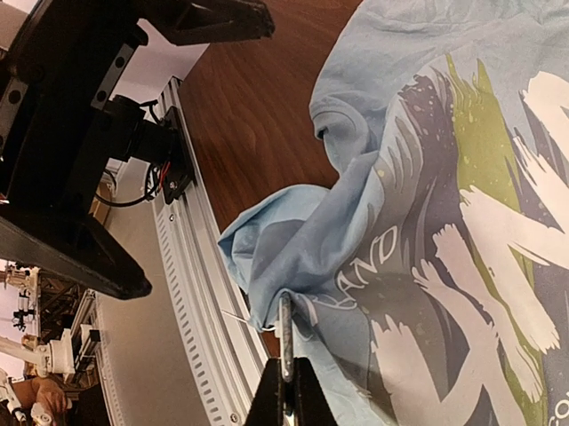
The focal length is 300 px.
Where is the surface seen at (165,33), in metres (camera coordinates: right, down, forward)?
(-0.055, -0.080, 0.112)

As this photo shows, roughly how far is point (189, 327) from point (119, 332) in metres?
0.27

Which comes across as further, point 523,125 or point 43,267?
point 523,125

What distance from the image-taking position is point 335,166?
0.800 feet

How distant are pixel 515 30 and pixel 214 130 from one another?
1.194ft

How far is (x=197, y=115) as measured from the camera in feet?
1.44

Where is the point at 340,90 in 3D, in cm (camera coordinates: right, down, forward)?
(4.6, -10.9, 25.5)

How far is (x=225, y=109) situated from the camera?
1.278ft

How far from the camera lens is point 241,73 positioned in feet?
1.26

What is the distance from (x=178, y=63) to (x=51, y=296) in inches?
145.63

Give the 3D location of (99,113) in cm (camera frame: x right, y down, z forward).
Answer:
(-8.7, -4.5, 11.4)

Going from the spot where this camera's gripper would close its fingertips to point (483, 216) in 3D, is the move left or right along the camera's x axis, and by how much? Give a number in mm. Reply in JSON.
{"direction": "right", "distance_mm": 127}

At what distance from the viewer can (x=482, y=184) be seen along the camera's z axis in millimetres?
174

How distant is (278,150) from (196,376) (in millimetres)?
274

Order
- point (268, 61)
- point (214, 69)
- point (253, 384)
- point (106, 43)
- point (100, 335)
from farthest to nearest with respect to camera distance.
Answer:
point (100, 335) > point (214, 69) > point (268, 61) > point (253, 384) > point (106, 43)

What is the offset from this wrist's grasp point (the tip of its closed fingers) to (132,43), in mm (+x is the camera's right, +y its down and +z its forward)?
(-81, -139, 30)

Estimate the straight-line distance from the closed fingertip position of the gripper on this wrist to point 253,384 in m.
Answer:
0.20

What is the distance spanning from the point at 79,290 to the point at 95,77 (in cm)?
378.0

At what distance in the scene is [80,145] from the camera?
0.11 m

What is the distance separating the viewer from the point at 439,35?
0.20m

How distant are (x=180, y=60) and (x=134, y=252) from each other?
38.1cm

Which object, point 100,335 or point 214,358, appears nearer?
point 214,358

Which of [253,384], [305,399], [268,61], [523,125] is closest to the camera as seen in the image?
[305,399]

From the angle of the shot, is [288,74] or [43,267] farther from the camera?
[288,74]

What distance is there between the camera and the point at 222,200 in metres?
0.34

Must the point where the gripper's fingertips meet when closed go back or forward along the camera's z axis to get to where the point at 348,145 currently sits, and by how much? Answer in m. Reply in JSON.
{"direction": "forward", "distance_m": 0.144}

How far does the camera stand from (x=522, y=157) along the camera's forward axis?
15.7 cm
